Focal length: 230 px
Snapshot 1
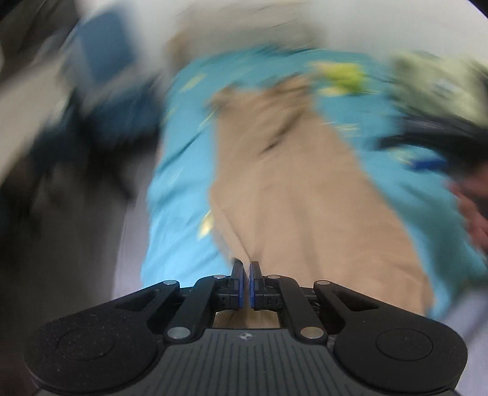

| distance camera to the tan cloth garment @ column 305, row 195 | 0.33 meters |
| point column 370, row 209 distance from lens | 0.29 meters |
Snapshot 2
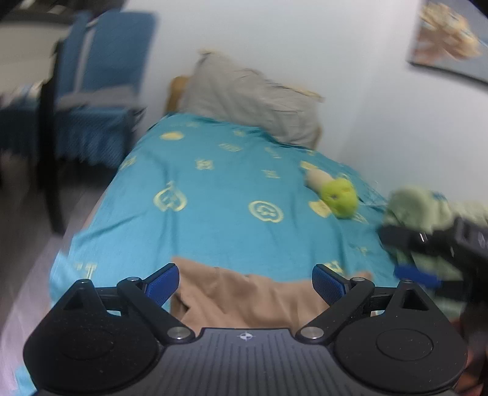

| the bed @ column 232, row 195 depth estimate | 0.49 meters |
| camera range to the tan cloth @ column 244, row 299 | 0.24 meters |
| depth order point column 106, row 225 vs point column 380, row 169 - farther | point column 380, row 169 |
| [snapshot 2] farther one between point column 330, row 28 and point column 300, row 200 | point column 330, row 28 |
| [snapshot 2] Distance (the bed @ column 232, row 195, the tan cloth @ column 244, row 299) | 0.28 meters |
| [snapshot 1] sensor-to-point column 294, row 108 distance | 0.45 meters |
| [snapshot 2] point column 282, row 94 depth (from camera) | 1.03 meters |
